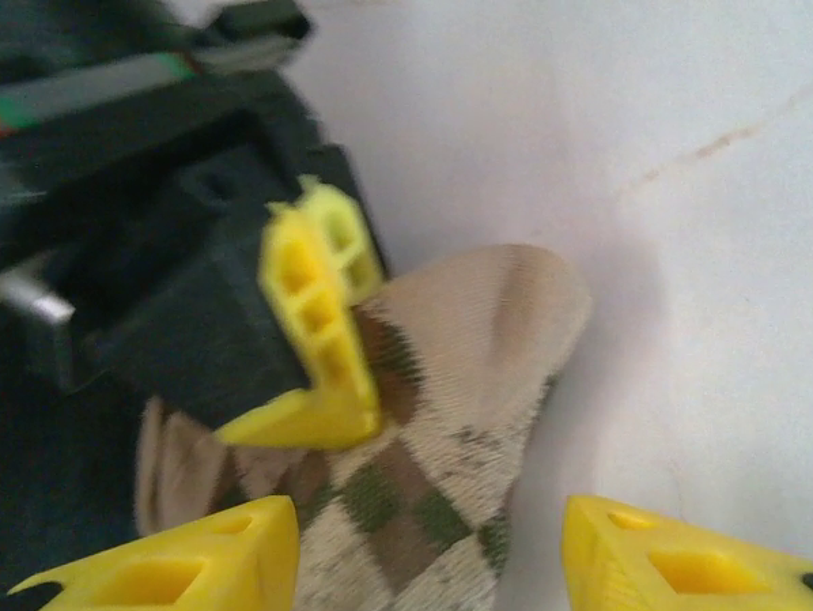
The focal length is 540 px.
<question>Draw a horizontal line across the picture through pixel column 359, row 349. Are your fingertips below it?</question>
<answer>yes</answer>
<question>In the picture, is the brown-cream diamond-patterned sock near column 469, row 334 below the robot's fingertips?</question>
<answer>no</answer>
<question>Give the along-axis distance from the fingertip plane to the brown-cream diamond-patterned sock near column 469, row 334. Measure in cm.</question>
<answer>about 3.6 cm</answer>
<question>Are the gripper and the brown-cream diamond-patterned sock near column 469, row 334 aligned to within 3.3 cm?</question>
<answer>yes</answer>
